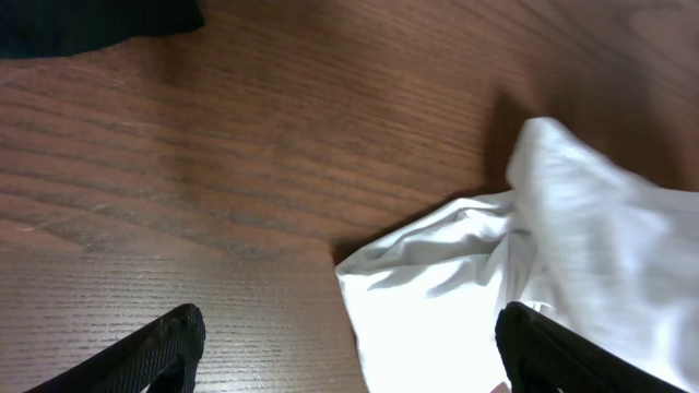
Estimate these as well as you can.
how much distance between gripper fingers and the white cloth located at column 518, row 239
Give it in inches. Answer: 8.1 in.
How big is the sideways gap from the hand to the black garment located at column 49, row 27, and which way? Give it in inches. Answer: 5.3 in left.
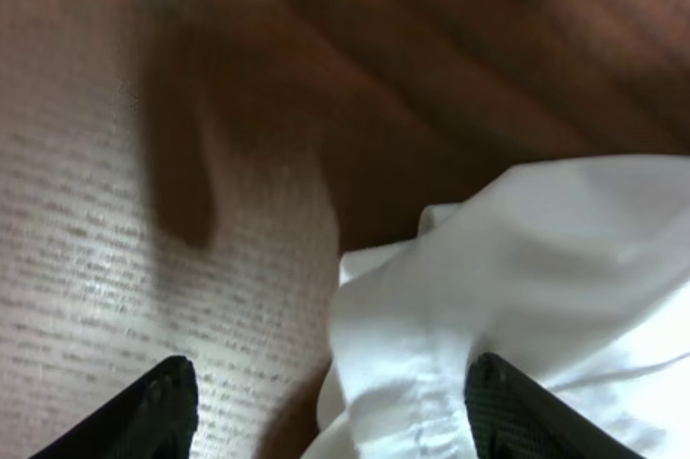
how much distance between gripper fingers and the white cloth located at column 615, row 270
Give it in inches. Answer: 3.8 in.
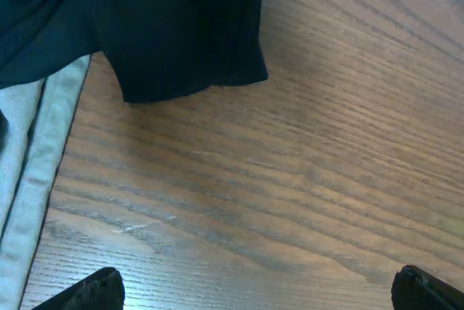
how much distance between gripper fingers and the grey garment located at column 3, row 137
Give it in inches. Answer: 6.3 in.
